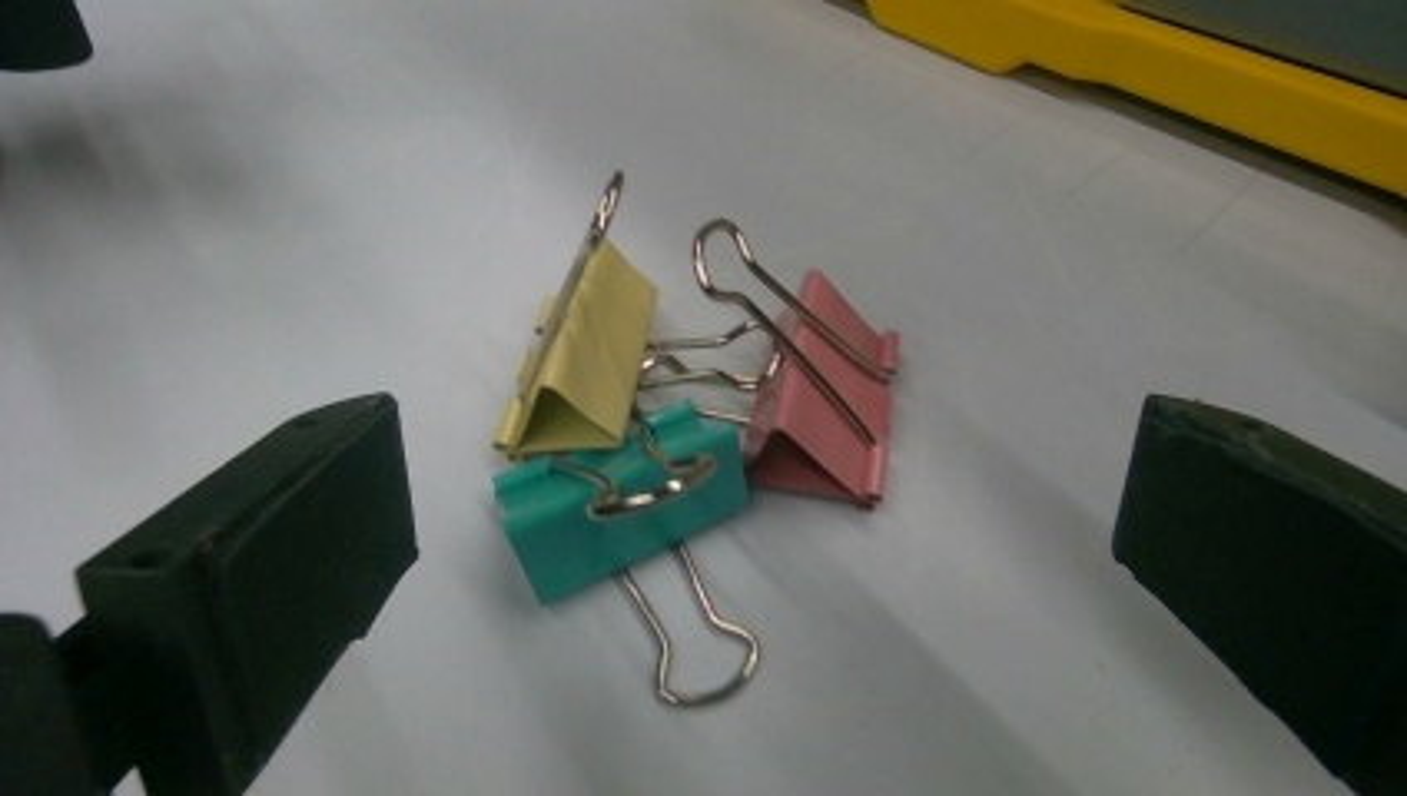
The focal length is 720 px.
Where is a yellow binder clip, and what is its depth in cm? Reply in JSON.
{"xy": [569, 406], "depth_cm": 12.9}
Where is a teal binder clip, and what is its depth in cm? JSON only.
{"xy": [602, 505], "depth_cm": 12.0}
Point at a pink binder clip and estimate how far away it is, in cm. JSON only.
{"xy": [824, 406], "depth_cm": 13.3}
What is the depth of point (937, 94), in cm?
23.1
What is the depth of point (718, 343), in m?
0.167
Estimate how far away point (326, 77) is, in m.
0.246
